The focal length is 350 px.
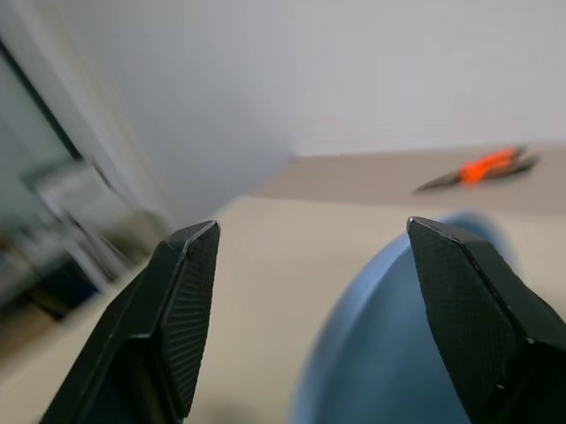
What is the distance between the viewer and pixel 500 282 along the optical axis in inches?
2.49

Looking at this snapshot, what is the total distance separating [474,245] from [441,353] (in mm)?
26

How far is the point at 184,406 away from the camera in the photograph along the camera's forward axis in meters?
0.068

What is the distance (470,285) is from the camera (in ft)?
0.221

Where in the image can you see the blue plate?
(397, 336)

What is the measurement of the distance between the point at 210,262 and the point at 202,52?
2.904 feet

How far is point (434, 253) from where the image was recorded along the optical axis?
0.274 feet

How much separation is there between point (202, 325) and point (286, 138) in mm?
812

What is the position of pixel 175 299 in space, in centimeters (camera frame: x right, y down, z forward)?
(-1.9, 1.6, 6.3)

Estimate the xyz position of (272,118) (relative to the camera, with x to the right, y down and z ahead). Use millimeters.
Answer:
(-13, -226, 852)

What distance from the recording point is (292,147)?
0.867 metres

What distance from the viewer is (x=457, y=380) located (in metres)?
0.072

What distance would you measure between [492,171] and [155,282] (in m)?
0.515

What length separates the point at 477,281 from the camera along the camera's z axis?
66 millimetres

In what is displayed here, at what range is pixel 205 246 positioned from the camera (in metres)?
0.083
